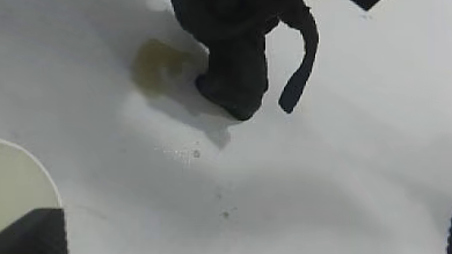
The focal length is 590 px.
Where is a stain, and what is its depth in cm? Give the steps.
Location: (157, 62)
Edges: (140, 47), (170, 76)
Span in the image = √((170 − 140)² + (76 − 47)²) = 42 px
Real span ≈ 2.7 cm
Distance from the camera = focal length × real span / span in the image = 590 × 2.7 / 42 = 37.9 cm
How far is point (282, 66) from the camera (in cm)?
45.7
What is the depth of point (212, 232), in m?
0.368
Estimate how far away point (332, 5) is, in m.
0.521
